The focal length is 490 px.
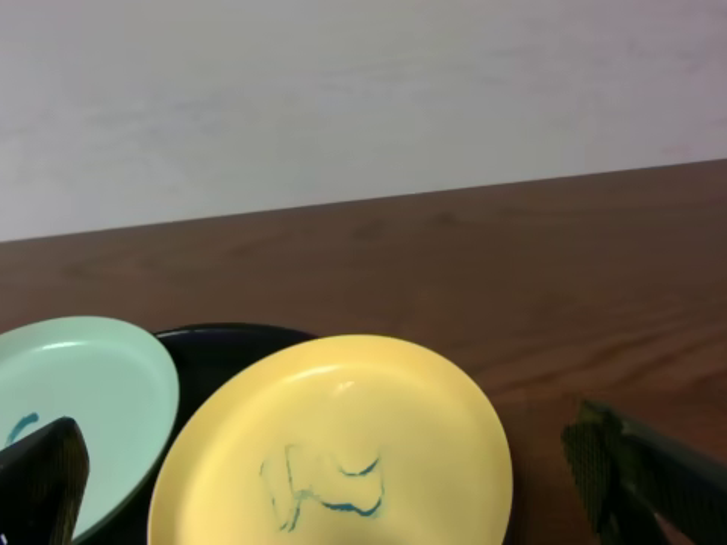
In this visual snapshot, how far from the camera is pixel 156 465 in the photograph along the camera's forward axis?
265mm

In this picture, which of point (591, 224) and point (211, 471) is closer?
point (211, 471)

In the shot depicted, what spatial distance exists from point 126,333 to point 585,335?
0.335 m

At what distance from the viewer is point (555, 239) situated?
0.493 metres

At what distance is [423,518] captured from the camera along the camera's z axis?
240mm

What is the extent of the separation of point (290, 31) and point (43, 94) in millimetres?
292

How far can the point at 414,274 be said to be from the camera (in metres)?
0.459

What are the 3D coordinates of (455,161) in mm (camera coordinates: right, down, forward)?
(107, -133, 600)

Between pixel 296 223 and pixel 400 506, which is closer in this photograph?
pixel 400 506

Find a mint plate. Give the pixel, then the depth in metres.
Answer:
(32, 409), 0.310 metres

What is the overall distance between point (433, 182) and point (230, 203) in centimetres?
25.2

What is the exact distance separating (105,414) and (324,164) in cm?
37.9

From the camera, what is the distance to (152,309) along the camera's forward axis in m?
0.442

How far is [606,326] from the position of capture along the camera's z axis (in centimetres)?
38.0

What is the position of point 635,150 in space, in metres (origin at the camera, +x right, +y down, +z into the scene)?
(0.320, -0.145, 0.615)

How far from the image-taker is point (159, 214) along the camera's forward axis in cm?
60.3

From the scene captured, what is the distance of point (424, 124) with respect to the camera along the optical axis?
1.887 feet

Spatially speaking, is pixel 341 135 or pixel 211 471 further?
pixel 341 135
